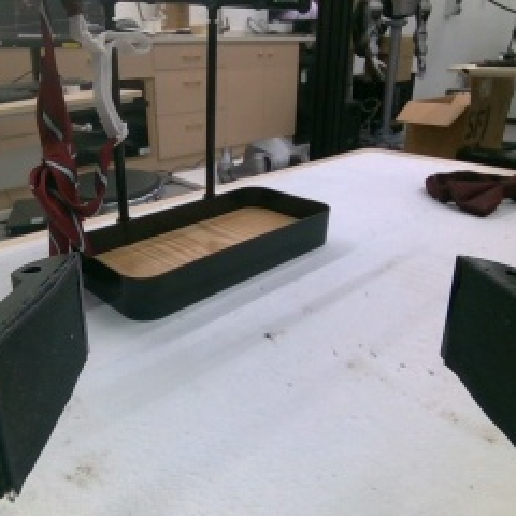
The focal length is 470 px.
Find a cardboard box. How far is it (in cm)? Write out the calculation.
Position in the image: (435, 117)
Edges: (405, 125), (465, 125)
Apparent span = 465 - 405 = 60 px
Real span ≈ 25.7 cm
Distance from the camera = focal length * real span / apparent span = 470 * 25.7 / 60 = 201.3 cm
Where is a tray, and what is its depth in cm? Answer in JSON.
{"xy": [179, 252], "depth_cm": 36.8}
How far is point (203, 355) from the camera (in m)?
0.262
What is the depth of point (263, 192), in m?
0.450
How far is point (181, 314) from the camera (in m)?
0.301
